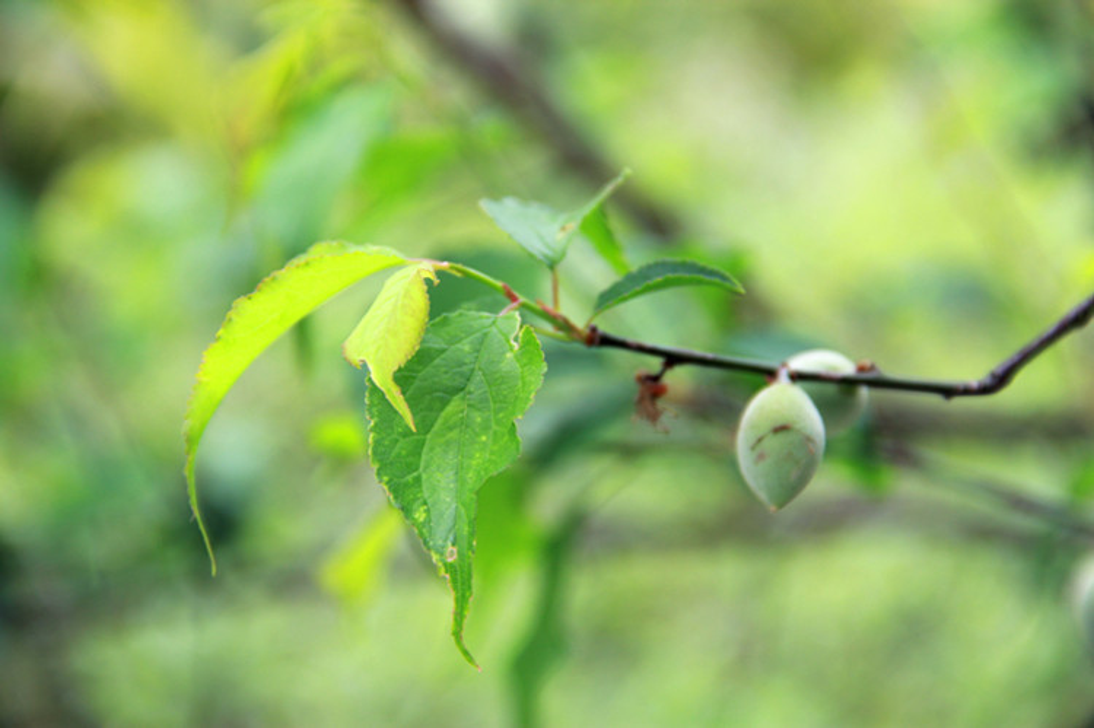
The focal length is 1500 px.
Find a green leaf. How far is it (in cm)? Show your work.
Location: (454, 434)
Edges: (460, 649), (477, 314)
Size in the image = sqrt((477 - 460)**2 + (649 - 314)**2) = 335 px
Physical size ~ 6.4 cm
Depth = focal length * physical size / size in the image = 1500 * 6.4 / 335 = 28.7 cm
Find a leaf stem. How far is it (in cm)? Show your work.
Location: (518, 299)
Edges: (432, 261), (584, 336)
Size in the image = sqrt((584 - 432)**2 + (336 - 261)**2) = 169 px
Physical size ~ 3.5 cm
Depth = focal length * physical size / size in the image = 1500 * 3.5 / 169 = 31.1 cm
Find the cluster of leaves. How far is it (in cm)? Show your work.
Location: (433, 365)
Edges: (188, 470), (714, 269)
Size in the image = sqrt((714 - 188)**2 + (470 - 269)**2) = 563 px
Physical size ~ 10.7 cm
Depth = focal length * physical size / size in the image = 1500 * 10.7 / 563 = 28.5 cm
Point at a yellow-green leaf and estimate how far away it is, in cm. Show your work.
Location: (267, 327)
Edges: (185, 473), (340, 242)
Size in the image = sqrt((340 - 185)**2 + (473 - 242)**2) = 278 px
Physical size ~ 5.3 cm
Depth = focal length * physical size / size in the image = 1500 * 5.3 / 278 = 28.6 cm
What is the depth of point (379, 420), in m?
0.286
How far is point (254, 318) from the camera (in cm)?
28.5
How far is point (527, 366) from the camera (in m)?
0.288
